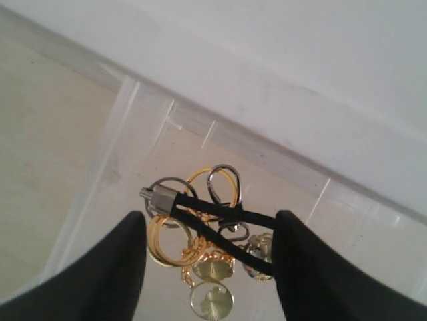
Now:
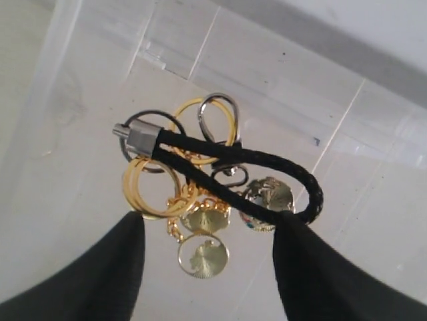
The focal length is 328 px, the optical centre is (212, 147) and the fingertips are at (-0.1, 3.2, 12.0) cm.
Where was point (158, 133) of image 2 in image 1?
[175, 196]
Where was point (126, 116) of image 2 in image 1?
[150, 182]
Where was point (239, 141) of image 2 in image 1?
[241, 204]
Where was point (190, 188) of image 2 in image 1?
[200, 241]
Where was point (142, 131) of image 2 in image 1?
[163, 194]
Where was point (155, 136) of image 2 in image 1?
[173, 198]
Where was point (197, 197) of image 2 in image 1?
[206, 249]
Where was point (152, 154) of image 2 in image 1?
[170, 213]
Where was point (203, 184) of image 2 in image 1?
[212, 238]
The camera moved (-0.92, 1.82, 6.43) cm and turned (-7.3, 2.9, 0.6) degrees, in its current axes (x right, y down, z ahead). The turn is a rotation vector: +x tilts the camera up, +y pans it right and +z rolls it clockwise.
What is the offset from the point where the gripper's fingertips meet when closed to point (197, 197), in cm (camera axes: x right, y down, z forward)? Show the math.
Same point in image 1: (206, 249)
Lens distortion: small, but the point shifts too little to triangulate reliably
Estimated depth ≈ 15.4 cm
Right of the camera = (x - centre x) · depth / focal length = (197 - 212) · 15.4 / 328 = -0.7 cm
Down from the camera = (y - centre y) · depth / focal length = (197 - 147) · 15.4 / 328 = 2.3 cm
From the fingertips = (right, down, depth) - fingertips = (-0.7, 2.3, 15.4) - (-0.1, 3.2, 12.0) = (-0.6, -0.9, 3.4) cm
Is that point where the fingertips would close? no
